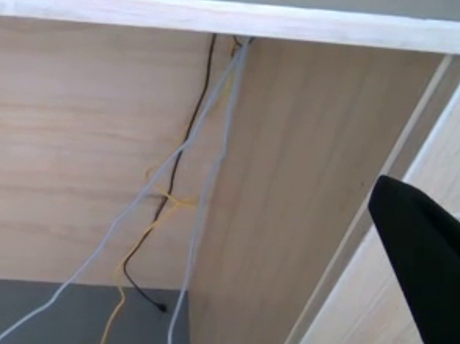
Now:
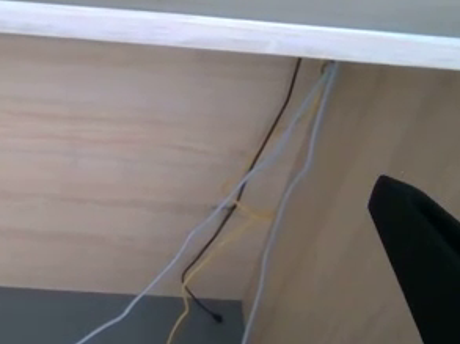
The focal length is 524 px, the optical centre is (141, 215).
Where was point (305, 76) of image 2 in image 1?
[219, 57]
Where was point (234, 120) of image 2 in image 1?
[157, 106]
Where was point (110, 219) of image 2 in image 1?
[47, 206]
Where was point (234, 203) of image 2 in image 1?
[166, 191]
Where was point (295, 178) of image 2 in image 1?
[220, 165]
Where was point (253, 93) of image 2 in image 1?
[172, 79]
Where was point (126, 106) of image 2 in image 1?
[48, 91]
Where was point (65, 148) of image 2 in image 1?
out of view
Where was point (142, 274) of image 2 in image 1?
[85, 263]
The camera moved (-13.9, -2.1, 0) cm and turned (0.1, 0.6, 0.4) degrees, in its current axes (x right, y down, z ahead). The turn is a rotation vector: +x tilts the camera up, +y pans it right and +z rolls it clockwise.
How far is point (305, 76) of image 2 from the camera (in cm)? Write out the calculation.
In image 1: (219, 57)
Lens distortion: small
Without the rotation = (219, 57) rotated by (-0.1, -0.6, -0.4) degrees = (212, 58)
Parallax in x = 212 − 305 = -93 px
Pixels from centre = 212 − 141 = 71 px
Depth = (focal length × move right − pixels from centre × move ahead) ÷ parallax = (524 × (-13.9) − 71 × 0) ÷ (-93) = (-7283.6 − 0) ÷ (-93) = -7283.6 ÷ (-93) = 78.3 cm
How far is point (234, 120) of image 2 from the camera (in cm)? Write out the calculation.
In image 1: (157, 106)
Lens distortion: small
Without the rotation = (157, 106) rotated by (-0.1, -0.6, -0.4) degrees = (151, 107)
Parallax in x = 151 − 234 = -83 px
Pixels from centre = 151 − 141 = 10 px
Depth = (focal length × move right − pixels from centre × move ahead) ÷ parallax = (524 × (-13.9) − 10 × 0) ÷ (-83) = (-7283.6 − 0) ÷ (-83) = -7283.6 ÷ (-83) = 87.8 cm
